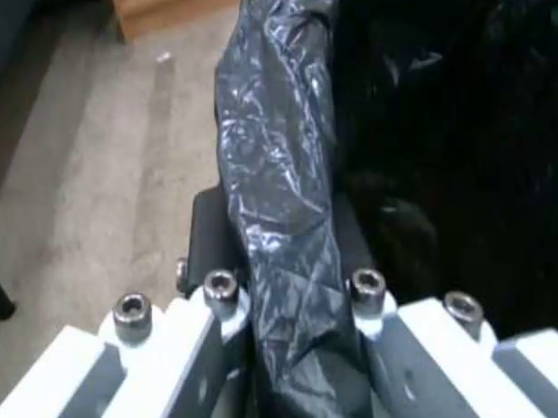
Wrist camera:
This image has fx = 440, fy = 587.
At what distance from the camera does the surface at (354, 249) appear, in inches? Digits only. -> 4.3
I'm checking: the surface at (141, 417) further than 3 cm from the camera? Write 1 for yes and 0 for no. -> 1
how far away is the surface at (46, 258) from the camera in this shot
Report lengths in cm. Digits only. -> 66.2
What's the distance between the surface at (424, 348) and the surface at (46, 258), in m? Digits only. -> 0.704
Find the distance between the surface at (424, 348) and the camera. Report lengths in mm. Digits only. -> 81
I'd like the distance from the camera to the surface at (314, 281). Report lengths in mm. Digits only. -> 94
